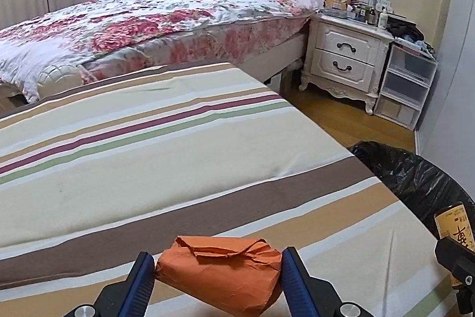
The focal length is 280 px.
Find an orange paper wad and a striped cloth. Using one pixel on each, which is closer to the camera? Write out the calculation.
Orange paper wad: at (229, 273), depth ≈ 11.0 cm
Striped cloth: at (15, 222), depth ≈ 17.9 cm
Depths: 11.0 < 17.9
Closer: orange paper wad
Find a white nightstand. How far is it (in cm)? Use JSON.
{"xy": [348, 52], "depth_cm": 144.9}
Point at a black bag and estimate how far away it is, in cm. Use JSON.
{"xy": [424, 186], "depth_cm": 35.0}
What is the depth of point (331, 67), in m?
1.563
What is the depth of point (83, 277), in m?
0.152
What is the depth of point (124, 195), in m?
0.201
